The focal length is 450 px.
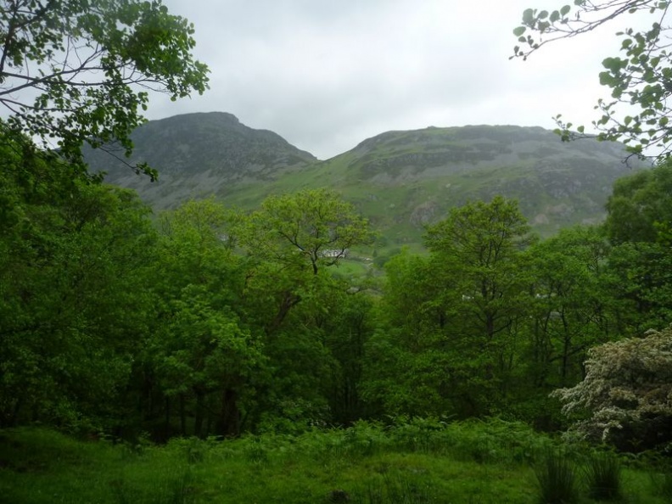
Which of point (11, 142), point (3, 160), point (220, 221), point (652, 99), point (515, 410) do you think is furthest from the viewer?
point (220, 221)

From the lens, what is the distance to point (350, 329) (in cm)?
3095

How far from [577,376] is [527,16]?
26.1 m

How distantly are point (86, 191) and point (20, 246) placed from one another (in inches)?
471

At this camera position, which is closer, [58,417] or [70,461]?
[70,461]

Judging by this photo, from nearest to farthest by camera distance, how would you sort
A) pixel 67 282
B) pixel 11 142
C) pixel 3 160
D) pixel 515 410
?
pixel 11 142
pixel 3 160
pixel 67 282
pixel 515 410

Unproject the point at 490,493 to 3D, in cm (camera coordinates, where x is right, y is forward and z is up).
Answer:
(331, 963, -519)

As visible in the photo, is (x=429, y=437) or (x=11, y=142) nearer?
(x=11, y=142)

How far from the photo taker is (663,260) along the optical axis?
2017 centimetres

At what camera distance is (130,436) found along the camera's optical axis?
2320cm

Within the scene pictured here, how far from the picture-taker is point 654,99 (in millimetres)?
5914

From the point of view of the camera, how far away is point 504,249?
84.2 ft

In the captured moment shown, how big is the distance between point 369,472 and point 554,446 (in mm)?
5793

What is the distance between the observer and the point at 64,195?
8695 millimetres

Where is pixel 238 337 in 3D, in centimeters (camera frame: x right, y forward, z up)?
(-390, 1783, -339)

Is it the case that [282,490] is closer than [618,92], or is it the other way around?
[618,92]

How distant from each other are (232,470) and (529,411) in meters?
16.5

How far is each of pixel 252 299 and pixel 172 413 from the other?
14.8 m

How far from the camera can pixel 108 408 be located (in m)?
17.3

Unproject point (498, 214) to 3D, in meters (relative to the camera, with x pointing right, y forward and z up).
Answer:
(9.29, 25.61, 2.16)

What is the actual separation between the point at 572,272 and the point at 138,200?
32420mm

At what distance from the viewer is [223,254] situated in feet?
85.0

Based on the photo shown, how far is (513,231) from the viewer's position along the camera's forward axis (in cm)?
2577
